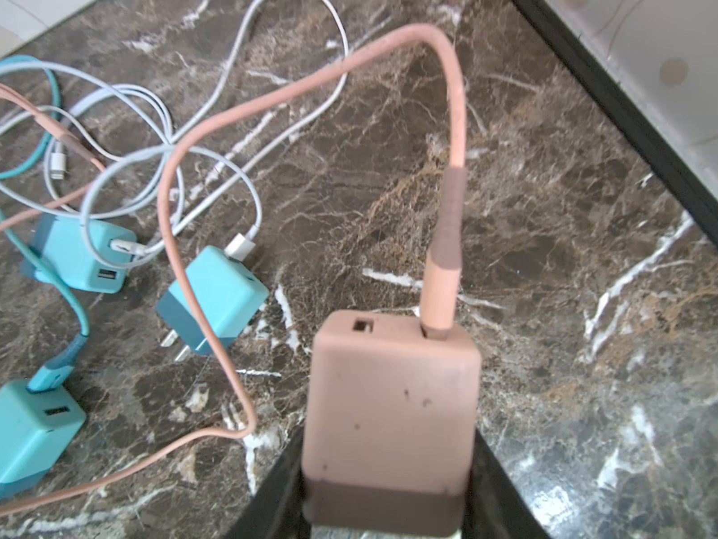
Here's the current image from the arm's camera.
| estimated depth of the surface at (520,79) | 7.4 in |
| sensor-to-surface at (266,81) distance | 8.8 in |
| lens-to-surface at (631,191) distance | 6.5 in |
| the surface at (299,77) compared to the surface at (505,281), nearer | The surface at (505,281) |
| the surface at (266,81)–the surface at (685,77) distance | 11.5 in |
